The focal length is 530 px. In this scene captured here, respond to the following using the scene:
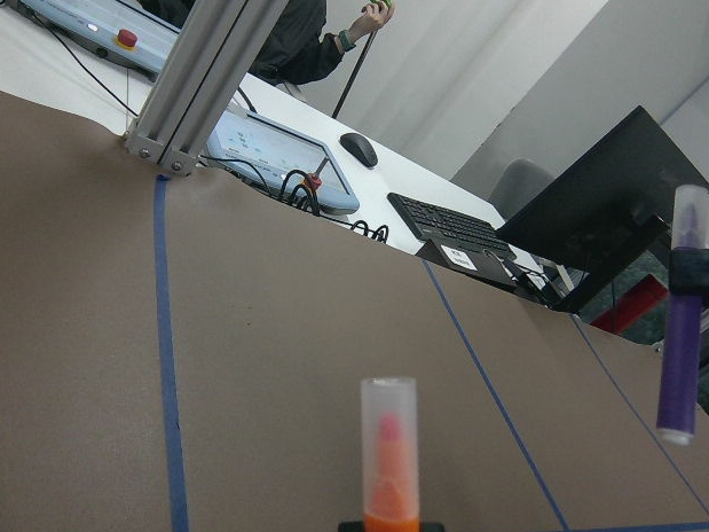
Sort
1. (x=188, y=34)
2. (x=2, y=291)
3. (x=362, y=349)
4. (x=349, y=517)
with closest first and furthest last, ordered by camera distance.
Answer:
(x=2, y=291) → (x=349, y=517) → (x=188, y=34) → (x=362, y=349)

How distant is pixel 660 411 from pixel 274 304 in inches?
12.57

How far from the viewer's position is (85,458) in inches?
11.47

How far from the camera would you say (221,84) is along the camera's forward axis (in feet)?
1.617

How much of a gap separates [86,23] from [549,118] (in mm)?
1954

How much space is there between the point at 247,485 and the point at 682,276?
0.281 metres

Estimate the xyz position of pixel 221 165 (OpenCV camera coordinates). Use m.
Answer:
(-0.200, -0.151, 0.801)

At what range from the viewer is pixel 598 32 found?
6.871 feet

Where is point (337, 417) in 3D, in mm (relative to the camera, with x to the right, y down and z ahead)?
(-14, 124, 436)

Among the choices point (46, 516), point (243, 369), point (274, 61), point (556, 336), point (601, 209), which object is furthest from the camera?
point (274, 61)

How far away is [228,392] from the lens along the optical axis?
385mm

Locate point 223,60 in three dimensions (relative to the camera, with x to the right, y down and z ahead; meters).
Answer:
(-0.117, -0.185, 0.478)

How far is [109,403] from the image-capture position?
32.3 cm

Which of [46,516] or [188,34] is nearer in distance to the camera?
[46,516]

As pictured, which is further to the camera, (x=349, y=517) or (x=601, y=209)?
(x=601, y=209)

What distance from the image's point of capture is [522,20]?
2.292 meters

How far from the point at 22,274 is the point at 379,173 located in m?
1.003

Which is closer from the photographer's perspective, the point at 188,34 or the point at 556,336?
the point at 188,34

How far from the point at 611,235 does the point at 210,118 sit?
923 mm

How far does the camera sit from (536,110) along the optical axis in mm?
2265

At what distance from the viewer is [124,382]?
339 millimetres

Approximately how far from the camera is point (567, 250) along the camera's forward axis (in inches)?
43.78

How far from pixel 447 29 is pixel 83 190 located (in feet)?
8.060
